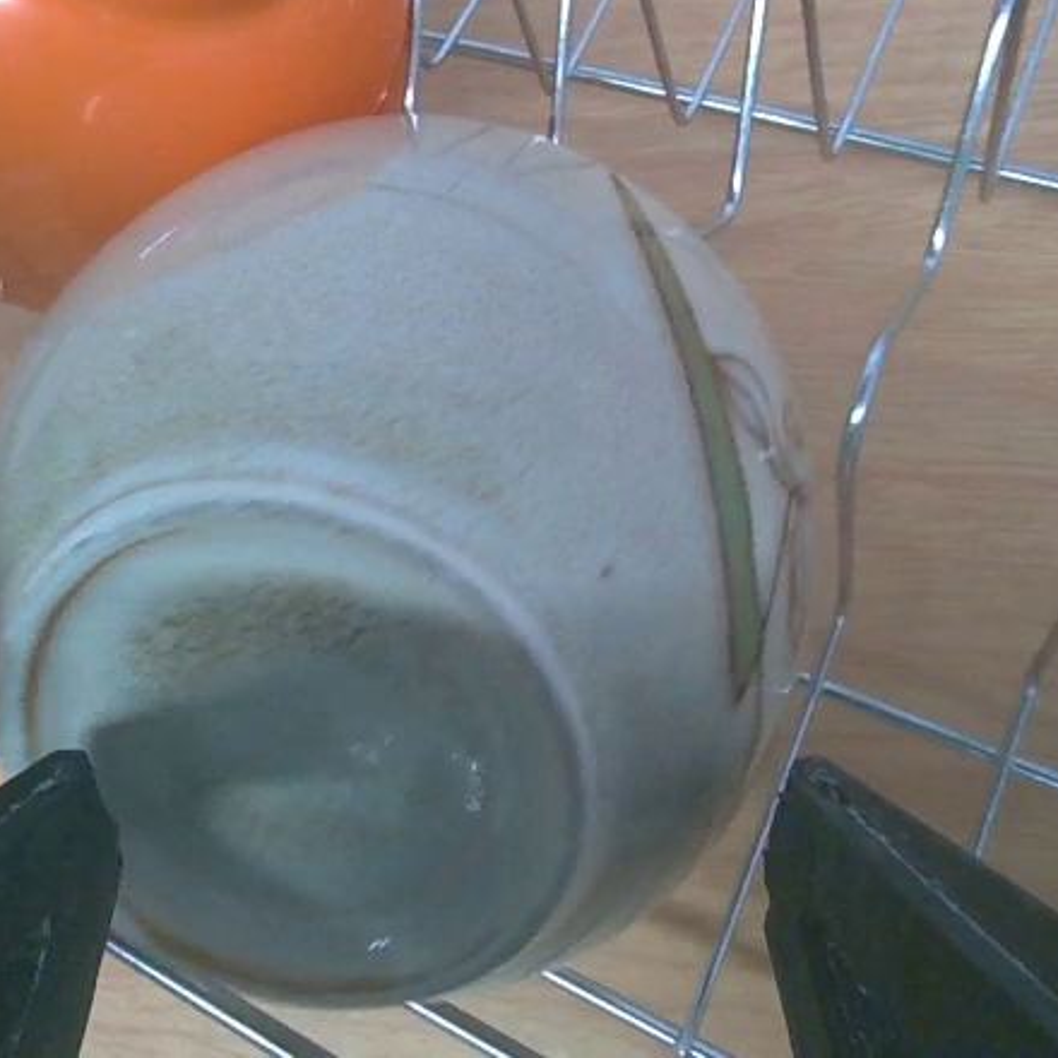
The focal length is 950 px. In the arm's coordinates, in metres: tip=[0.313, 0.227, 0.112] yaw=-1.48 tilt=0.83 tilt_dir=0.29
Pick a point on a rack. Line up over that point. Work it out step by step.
Rack: at (556, 54)
Going straight down, the gripper lands at: (441, 809)
Offset right in the image ≈ 0.009 m
Offset up in the image ≈ 0.184 m
Image right, in the arm's axes = (cos(yaw), sin(yaw)) = (cos(-1.48), sin(-1.48)) = (0.091, -0.996)
Image up, in the arm's axes = (-sin(yaw), cos(yaw)) = (0.996, 0.091)
Move = offset right · image right + offset up · image up = 0.009 · (0.091, -0.996) + 0.184 · (0.996, 0.091) = (0.184, 0.008) m
Goal = tip + move = (0.313, 0.227) + (0.184, 0.008) = (0.497, 0.235) m
Length of the move = √(0.184² + 0.008²) = 0.184 m
Lined up before moving (within 0.02 m)? 0.184 ≥ 0.02, so no
